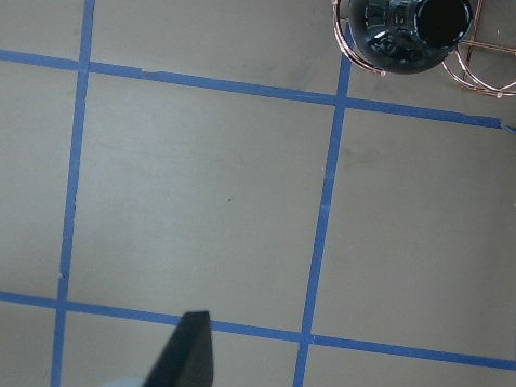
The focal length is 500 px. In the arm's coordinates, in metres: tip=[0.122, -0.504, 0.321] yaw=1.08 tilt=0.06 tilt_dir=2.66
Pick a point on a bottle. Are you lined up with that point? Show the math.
Bottle: at (411, 17)
Going straight down, the gripper lands at: (337, 177)
Offset right in the picture ≈ 0.029 m
Offset up in the picture ≈ 0.105 m
Picture right, in the arm's axes = (cos(yaw), sin(yaw)) = (cos(1.08), sin(1.08)) = (0.471, 0.882)
Picture up, in the arm's axes = (-sin(yaw), cos(yaw)) = (-0.882, 0.471)
Move = offset right × picture right + offset up × picture up = 0.029 × (0.471, 0.882) + 0.105 × (-0.882, 0.471) = (-0.079, 0.075) m
Target = tip + move = (0.122, -0.504) + (-0.079, 0.075) = (0.043, -0.429) m
Length of the move = √((-0.079)² + 0.075²) = 0.109 m
Lined up (within 0.02 m)? 0.109 ≥ 0.02, so no
